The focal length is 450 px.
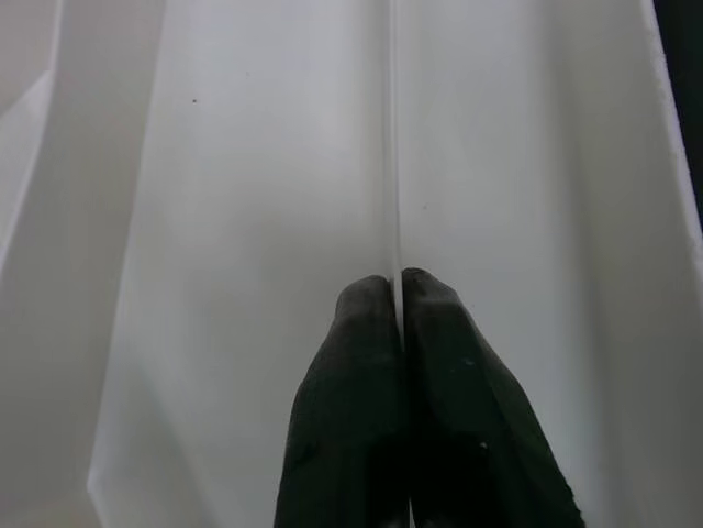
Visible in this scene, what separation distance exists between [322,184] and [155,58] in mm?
77

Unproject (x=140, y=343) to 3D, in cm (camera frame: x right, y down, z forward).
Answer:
(-6.4, 2.4, 13.4)

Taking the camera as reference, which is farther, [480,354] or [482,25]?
[482,25]

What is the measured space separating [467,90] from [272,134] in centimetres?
5.6

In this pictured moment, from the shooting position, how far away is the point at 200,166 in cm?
13.5

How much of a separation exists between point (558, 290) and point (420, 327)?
0.06 m

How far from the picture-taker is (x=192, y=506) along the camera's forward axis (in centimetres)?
10.7

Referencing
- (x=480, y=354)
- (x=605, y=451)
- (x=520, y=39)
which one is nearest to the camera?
(x=480, y=354)

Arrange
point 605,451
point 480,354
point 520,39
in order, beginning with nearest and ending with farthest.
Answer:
point 480,354 < point 605,451 < point 520,39

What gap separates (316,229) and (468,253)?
0.139 feet

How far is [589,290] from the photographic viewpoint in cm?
10.8

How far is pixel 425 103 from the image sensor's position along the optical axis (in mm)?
129

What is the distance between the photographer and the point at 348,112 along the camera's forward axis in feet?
0.42

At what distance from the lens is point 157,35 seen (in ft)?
0.49

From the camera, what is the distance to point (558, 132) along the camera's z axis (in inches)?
4.69

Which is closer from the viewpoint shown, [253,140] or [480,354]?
[480,354]

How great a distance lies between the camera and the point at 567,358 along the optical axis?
0.340 feet

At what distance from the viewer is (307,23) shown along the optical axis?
0.14 meters

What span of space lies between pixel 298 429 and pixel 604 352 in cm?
7.6

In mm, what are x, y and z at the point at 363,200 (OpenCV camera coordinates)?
(3, -18, 127)

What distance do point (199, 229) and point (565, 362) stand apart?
0.10 m

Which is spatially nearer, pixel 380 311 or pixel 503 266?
pixel 380 311

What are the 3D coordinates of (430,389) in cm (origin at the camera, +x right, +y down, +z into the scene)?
(1.1, 1.7, 6.1)
